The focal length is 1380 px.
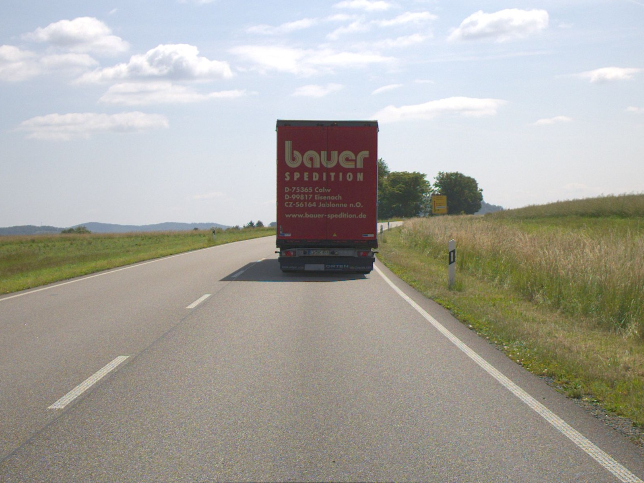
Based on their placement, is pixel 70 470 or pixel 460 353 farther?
pixel 460 353

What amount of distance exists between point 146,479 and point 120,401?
3213 mm

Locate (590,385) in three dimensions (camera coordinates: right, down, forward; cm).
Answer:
(247, 132, 1273)

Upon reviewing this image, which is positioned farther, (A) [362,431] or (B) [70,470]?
(A) [362,431]

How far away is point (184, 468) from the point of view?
27.4ft

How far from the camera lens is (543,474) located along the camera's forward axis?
27.2 feet

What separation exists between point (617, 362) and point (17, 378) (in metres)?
6.20

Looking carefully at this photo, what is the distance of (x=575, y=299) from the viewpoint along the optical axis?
22521 mm

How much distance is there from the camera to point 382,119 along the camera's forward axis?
111ft

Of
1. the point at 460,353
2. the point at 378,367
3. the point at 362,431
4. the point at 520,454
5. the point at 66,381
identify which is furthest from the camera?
the point at 460,353

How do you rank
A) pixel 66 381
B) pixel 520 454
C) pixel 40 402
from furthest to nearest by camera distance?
pixel 66 381 > pixel 40 402 > pixel 520 454

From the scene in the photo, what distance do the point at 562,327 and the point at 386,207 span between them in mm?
14926

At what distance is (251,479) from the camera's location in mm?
7963

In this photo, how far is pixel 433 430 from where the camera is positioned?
997 cm

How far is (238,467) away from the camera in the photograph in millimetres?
8436

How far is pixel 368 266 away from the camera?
3394 cm

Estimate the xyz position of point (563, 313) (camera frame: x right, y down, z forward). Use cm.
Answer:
(392, 116, 2244)

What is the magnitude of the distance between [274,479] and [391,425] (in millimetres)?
2146

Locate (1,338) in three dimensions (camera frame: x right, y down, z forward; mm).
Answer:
(-4001, 1203, 17202)

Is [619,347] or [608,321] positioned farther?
[608,321]

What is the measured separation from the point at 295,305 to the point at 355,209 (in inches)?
419

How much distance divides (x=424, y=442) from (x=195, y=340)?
7650 mm

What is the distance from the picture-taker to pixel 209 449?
355 inches
